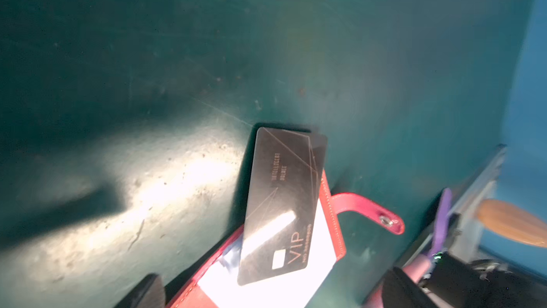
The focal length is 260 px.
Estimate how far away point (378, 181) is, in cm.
23.8
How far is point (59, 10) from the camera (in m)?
0.08
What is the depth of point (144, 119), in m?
0.10
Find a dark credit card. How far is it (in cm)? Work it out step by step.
Position in the image: (289, 153)
Endpoints: (273, 276), (292, 131)
Apparent size = √((292 − 273)² + (276 − 131)²) = 146 px
Real size ≈ 9.1 cm
Distance = focal length × real size ÷ apparent size = 260 × 9.1 ÷ 146 = 16.2 cm
